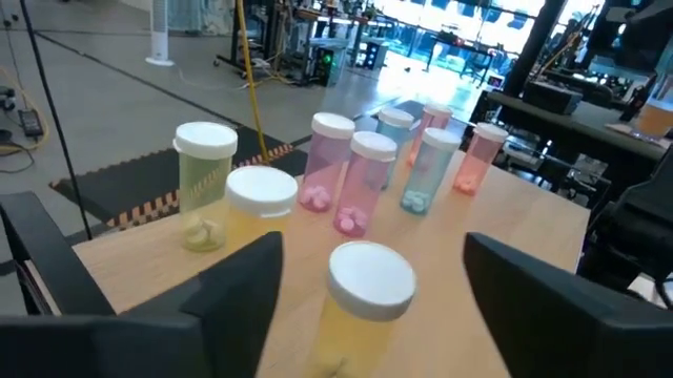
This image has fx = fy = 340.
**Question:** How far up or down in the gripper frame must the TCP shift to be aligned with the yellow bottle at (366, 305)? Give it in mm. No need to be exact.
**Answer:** 4 millimetres down

